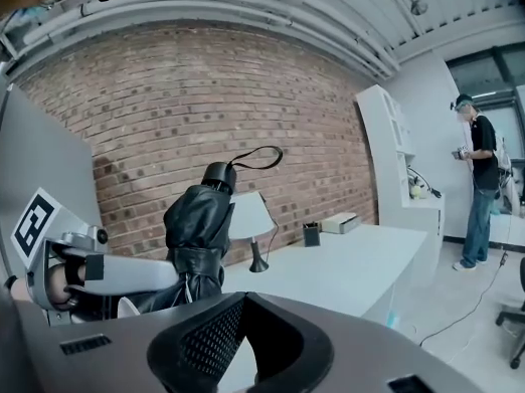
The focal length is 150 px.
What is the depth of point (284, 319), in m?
0.072
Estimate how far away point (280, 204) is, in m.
0.899
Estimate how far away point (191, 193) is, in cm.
14.6
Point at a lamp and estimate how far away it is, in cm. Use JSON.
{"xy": [250, 222], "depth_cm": 59.0}
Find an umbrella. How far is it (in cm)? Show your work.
Pixel: (197, 220)
Endpoints: (167, 210), (228, 238)
Span in pixels = √((228 − 167)² + (238 − 210)²) = 67 px
Real span ≈ 6.5 cm
Distance = focal length × real span ÷ span in pixels = 150 × 6.5 ÷ 67 = 14.6 cm
